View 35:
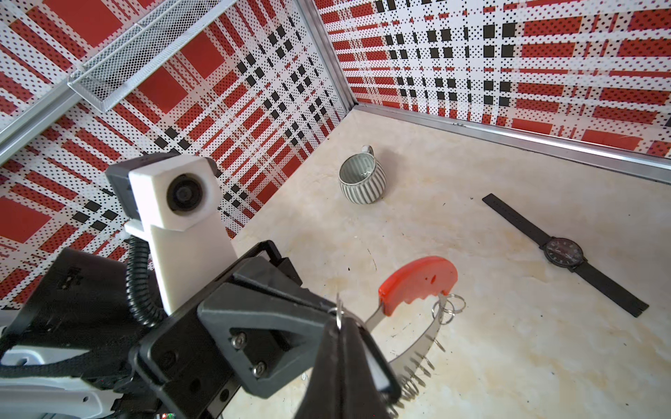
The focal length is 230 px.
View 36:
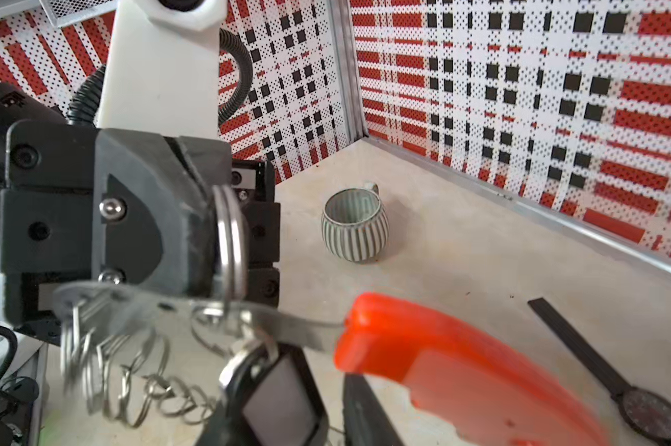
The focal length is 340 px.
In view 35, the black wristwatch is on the right.
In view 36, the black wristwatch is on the right.
